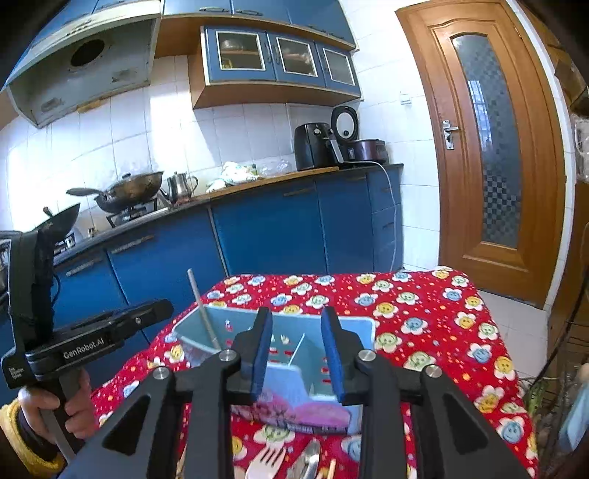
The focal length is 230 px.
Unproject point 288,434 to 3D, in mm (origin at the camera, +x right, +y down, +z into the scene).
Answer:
(-7, 181, 176)

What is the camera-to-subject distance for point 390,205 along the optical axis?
1330 mm

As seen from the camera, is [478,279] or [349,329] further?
[478,279]

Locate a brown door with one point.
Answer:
(490, 147)

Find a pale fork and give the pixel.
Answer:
(267, 462)

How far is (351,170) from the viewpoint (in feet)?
3.389

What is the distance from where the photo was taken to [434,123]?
98.0 centimetres

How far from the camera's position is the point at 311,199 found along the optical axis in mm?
949

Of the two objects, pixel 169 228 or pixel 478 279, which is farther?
pixel 478 279

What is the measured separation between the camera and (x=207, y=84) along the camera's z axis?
74.4cm

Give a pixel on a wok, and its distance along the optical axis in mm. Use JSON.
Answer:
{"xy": [129, 186], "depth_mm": 631}

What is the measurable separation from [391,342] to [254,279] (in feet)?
1.156

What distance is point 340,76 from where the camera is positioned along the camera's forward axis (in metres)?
1.139

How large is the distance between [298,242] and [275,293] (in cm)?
51.7

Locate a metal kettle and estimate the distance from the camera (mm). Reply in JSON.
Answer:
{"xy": [180, 186], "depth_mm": 970}

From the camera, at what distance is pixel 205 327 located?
0.802 feet

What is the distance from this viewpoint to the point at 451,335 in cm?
24.4

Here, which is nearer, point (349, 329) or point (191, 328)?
point (349, 329)

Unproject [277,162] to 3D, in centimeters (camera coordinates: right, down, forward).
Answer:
(-11.7, -59.7, 135.4)

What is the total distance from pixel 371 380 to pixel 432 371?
0.95 inches

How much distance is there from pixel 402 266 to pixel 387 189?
0.627 meters
